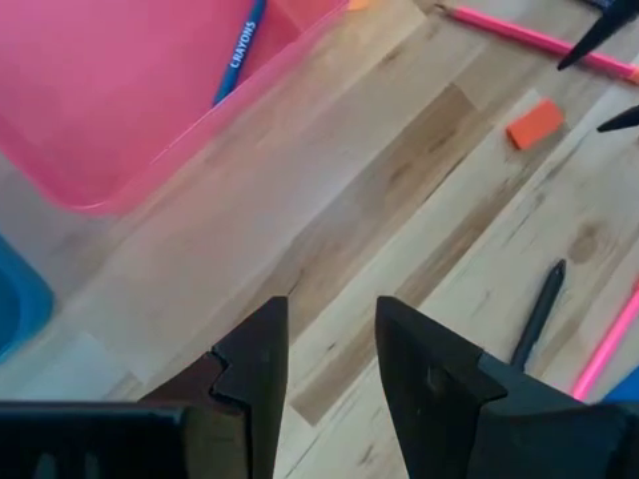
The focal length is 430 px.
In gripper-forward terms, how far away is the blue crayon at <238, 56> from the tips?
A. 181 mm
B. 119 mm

A. 181 mm

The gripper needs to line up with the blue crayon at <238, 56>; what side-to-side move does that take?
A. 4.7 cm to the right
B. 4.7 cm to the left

B. 4.7 cm to the left

